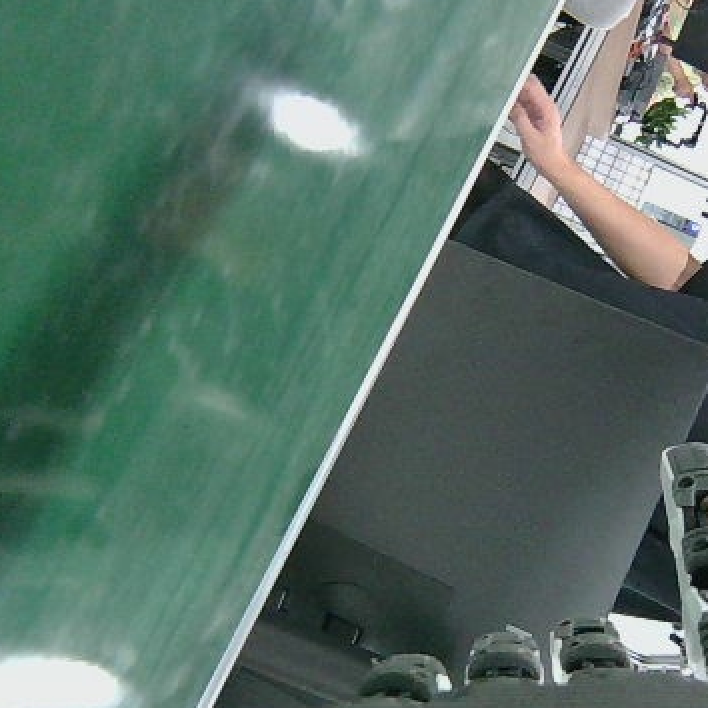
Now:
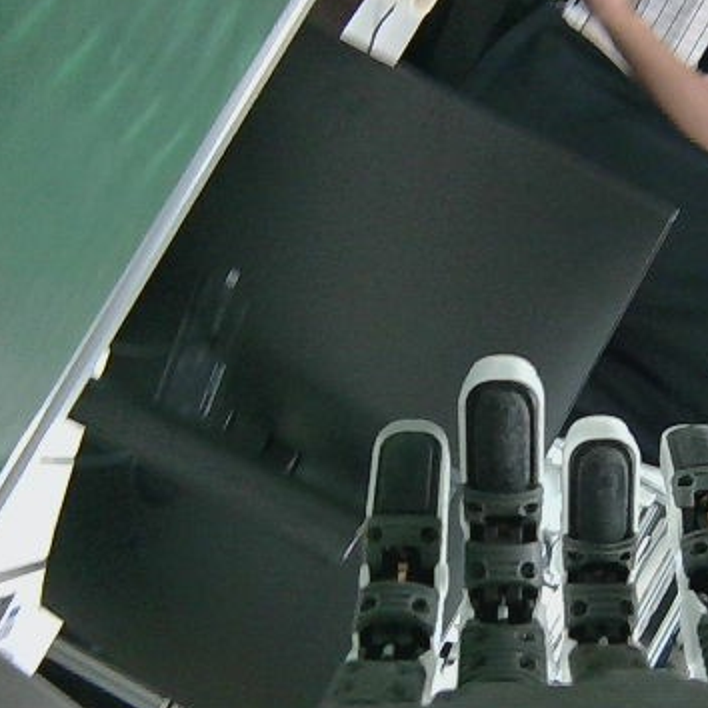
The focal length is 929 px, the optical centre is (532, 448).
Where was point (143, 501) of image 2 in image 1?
hidden
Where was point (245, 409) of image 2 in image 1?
[300, 585]
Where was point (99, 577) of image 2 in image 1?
out of view
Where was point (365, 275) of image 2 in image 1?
[421, 438]
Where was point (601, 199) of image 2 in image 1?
[652, 346]
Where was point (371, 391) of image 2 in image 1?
[433, 553]
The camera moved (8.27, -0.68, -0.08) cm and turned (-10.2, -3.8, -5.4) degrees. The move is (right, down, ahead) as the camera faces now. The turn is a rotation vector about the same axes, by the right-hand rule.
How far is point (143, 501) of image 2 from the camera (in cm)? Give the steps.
Match in image 1: hidden, so can't triangulate
Depth by eye ≈ 69.7 cm
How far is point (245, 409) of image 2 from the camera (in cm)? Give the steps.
Match in image 1: (300, 585)
Lens distortion: small
Corrected for the turn = (300, 585) rotated by (10.2, 3.8, 5.4) degrees = (362, 399)
Shift in x = 362 − 245 = 117 px
Pixels from centre = 362 − 532 = -170 px
Depth = (focal length × move right − pixels from centre × move ahead) ÷ shift = (929 × 8.27 − (-170) × (-0.08)) ÷ 117 = (7682.83 − 13.6) ÷ 117 = 7669.23 ÷ 117 = 65.5 cm
